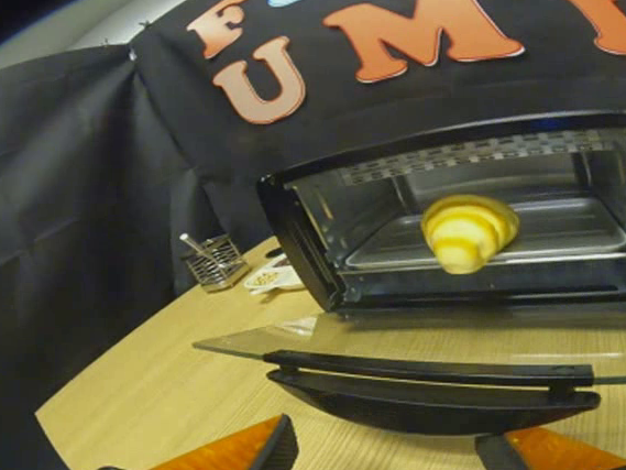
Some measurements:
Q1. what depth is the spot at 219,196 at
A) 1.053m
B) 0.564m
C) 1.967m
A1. A)

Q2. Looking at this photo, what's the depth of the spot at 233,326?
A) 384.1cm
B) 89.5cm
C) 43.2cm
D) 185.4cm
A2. C)

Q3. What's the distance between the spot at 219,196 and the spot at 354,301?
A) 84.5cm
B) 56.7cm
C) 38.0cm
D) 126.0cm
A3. A)

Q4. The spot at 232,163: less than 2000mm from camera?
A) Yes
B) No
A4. A)

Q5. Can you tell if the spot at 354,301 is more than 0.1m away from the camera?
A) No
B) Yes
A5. B)

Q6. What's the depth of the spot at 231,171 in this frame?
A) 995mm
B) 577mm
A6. A)

